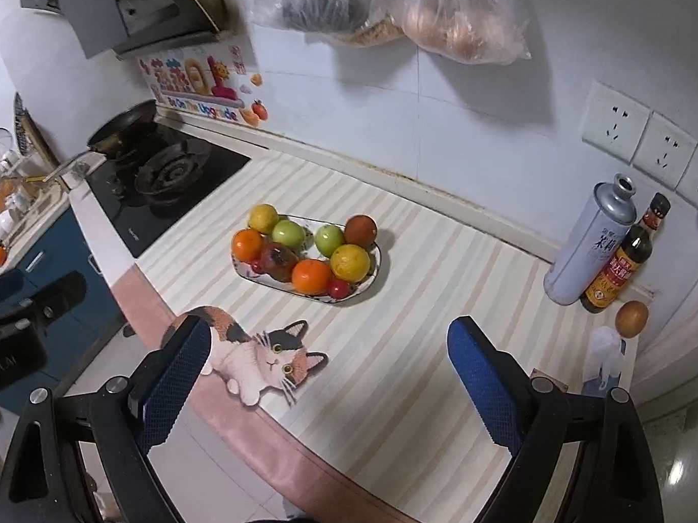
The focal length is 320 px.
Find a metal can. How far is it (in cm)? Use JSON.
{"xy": [596, 229], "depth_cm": 30.2}
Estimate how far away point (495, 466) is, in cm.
28.9
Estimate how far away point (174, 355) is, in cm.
8.7
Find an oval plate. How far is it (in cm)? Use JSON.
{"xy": [368, 280], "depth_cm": 49.9}
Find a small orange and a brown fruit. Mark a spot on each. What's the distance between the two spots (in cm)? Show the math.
Small orange: at (311, 277), depth ~ 47.8 cm
Brown fruit: at (359, 232), depth ~ 50.6 cm
Difference across the image ~ 10.3 cm
Depth difference = 50.6 - 47.8 = 2.8 cm
Total distance = sqrt(difference across the image**2 + depth difference**2) = sqrt(10.3**2 + 2.8**2) = 10.7 cm
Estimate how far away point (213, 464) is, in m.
0.936
